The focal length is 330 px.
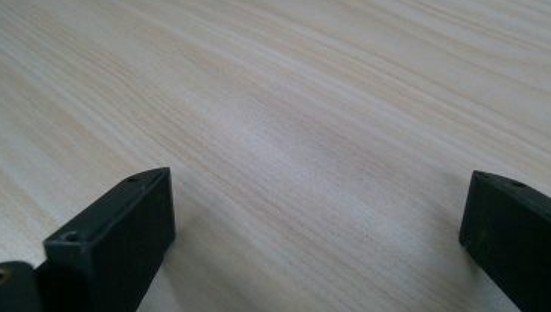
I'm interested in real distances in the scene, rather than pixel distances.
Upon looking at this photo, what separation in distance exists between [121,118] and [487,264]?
0.128 metres

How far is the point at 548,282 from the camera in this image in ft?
0.204

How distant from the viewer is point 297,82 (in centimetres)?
13.1

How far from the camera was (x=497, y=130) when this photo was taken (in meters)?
0.118

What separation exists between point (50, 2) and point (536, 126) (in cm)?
21.9

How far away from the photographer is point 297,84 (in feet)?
0.428

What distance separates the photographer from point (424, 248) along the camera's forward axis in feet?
0.329

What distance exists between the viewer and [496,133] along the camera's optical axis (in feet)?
0.386

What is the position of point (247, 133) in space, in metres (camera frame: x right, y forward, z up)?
(-0.010, 0.121, 0.008)

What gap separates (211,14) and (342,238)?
11.5cm

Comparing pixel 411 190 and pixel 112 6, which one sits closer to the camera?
pixel 411 190

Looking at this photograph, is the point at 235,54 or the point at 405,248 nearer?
the point at 405,248

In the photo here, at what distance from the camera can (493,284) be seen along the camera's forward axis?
9.5 centimetres

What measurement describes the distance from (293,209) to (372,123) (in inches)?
1.78

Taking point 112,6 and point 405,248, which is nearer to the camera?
point 405,248

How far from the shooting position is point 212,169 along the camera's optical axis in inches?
4.53

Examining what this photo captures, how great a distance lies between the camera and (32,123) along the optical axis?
127mm

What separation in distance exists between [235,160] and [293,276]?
0.044m

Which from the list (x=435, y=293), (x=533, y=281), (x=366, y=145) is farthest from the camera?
(x=366, y=145)

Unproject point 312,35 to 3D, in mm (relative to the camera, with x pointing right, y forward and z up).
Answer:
(16, 142, 53)

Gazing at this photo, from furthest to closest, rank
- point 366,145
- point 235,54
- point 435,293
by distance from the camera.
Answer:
1. point 235,54
2. point 366,145
3. point 435,293

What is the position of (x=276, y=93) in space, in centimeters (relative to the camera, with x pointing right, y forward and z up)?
(0.1, 12.9, 2.5)

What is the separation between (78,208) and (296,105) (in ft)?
0.278
